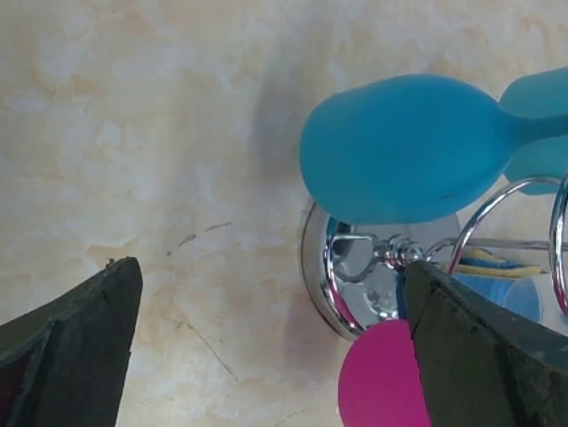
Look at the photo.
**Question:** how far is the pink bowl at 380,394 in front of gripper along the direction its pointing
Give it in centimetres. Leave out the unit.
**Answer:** 2.0

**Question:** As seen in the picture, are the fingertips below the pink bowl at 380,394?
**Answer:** no

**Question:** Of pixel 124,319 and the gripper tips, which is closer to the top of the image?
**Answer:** the gripper tips

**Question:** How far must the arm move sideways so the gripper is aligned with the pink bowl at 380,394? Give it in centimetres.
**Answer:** 5.7 right

